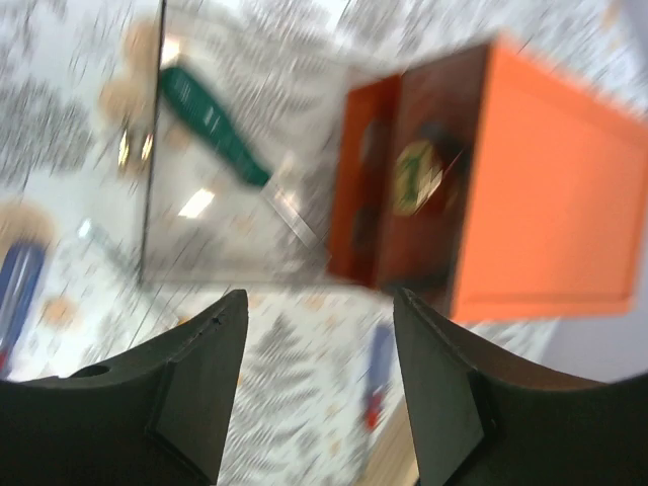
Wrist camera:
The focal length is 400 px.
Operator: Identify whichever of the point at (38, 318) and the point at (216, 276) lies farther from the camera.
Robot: It's the point at (216, 276).
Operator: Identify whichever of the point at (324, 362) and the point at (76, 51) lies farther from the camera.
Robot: It's the point at (324, 362).
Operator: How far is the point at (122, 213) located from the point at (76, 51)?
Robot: Around 0.102 m.
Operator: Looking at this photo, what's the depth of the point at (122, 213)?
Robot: Around 0.267 m.
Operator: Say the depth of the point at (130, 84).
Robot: Estimated at 0.259 m.
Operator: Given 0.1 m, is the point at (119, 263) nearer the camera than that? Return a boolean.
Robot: False
